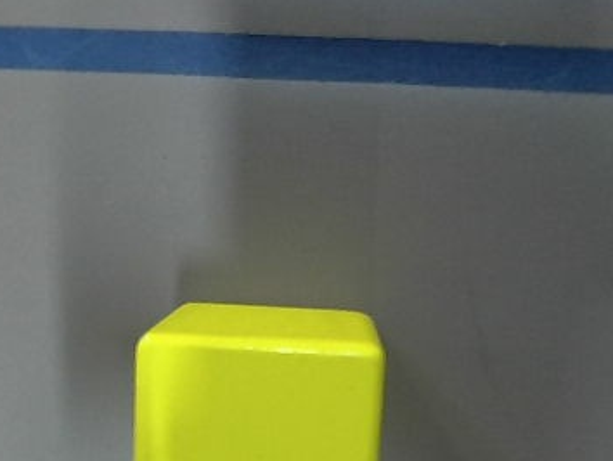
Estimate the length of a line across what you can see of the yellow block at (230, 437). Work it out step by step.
True span ≈ 5.0 cm
Endpoints: (136, 432), (378, 446)
Span in the image = √((378 − 136)² + (446 − 432)²) = 242 px
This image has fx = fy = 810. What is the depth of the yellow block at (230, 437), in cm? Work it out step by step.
Distance from the camera = focal length × true span / span in the image = 810 × 5.0 / 242 = 16.7 cm
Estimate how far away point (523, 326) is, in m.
0.207
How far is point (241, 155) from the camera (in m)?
0.201
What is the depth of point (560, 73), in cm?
19.3
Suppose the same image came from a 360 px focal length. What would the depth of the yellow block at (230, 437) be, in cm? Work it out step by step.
Distance from the camera = focal length × true span / span in the image = 360 × 5.0 / 242 = 7.4 cm
